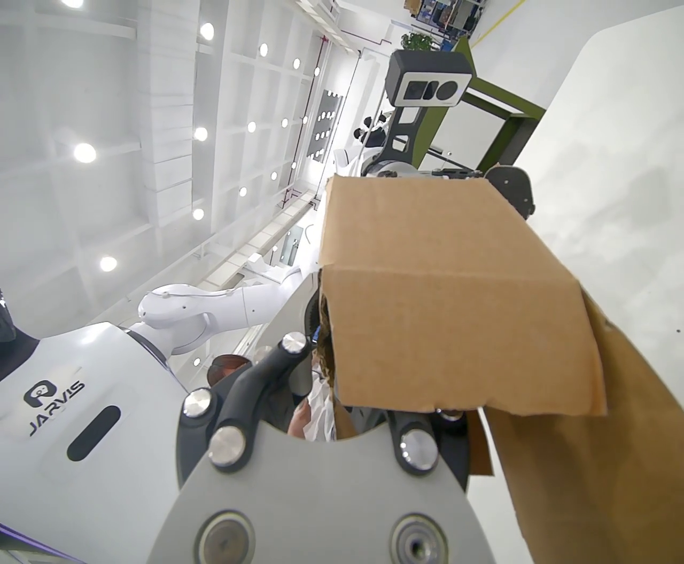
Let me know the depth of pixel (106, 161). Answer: 3.32 metres, roughly.
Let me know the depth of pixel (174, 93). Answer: 3.61 metres, roughly.
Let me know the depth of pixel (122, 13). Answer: 2.82 metres, roughly.
